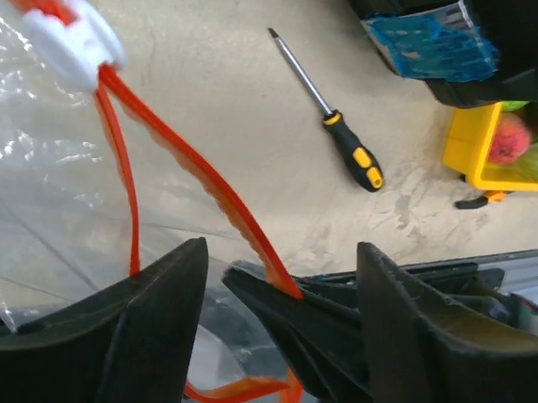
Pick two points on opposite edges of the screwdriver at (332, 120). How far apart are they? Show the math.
Real span ≈ 19.2 cm
Opposite edges: (271, 28), (378, 189)
Apparent span = √((378 − 271)² + (189 − 28)²) = 193 px
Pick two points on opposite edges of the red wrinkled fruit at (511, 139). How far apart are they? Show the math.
Real span ≈ 5.8 cm
Opposite edges: (503, 163), (519, 117)
Apparent span = √((519 − 503)² + (163 − 117)²) = 49 px
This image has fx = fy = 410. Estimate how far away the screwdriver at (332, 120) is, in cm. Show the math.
Depth = focal length × real span / apparent span = 410 × 19.2 / 193 = 40.8 cm
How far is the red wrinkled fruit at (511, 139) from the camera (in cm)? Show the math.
Depth = focal length × real span / apparent span = 410 × 5.8 / 49 = 48.5 cm
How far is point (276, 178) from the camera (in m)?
0.391
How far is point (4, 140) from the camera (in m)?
0.268
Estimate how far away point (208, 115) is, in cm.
33.7
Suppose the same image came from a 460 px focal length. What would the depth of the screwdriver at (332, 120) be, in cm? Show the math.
Depth = focal length × real span / apparent span = 460 × 19.2 / 193 = 45.8 cm
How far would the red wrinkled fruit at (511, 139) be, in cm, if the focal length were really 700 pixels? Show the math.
Depth = focal length × real span / apparent span = 700 × 5.8 / 49 = 82.9 cm
